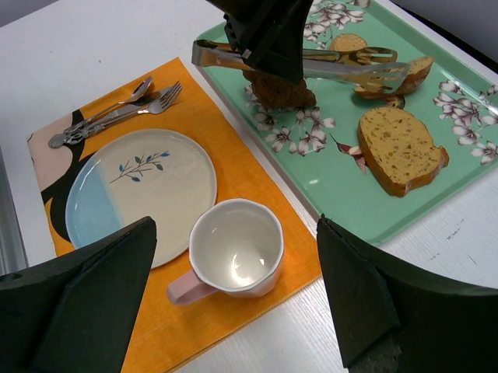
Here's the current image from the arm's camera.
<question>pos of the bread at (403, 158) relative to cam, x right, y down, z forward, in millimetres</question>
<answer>[188, -39, 370]</answer>
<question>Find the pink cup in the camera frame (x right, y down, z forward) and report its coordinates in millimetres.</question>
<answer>[-15, 71, 353]</answer>
